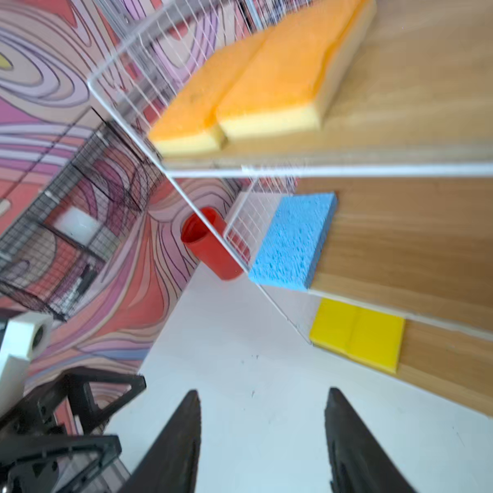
If the red cup were moved to the other side of the blue sponge, which way would it travel in the picture, right or left?
right

For a person facing the camera, which one is on their left, the blue sponge or the red cup?
the blue sponge

If the camera's view of one object were obstructed by the other after lining them up, which would be getting obstructed, the blue sponge or the red cup?
the red cup

